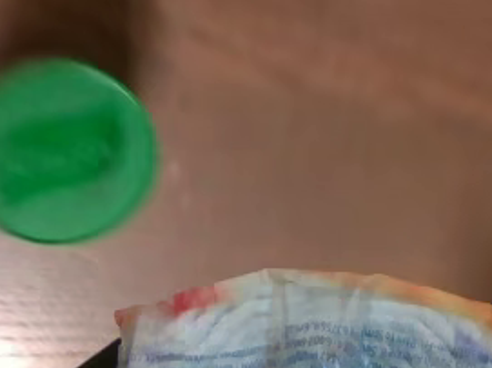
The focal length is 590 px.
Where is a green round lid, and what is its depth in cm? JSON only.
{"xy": [62, 138], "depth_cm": 20.4}
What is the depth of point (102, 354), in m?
0.080
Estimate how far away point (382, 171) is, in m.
0.368
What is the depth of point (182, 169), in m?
0.310
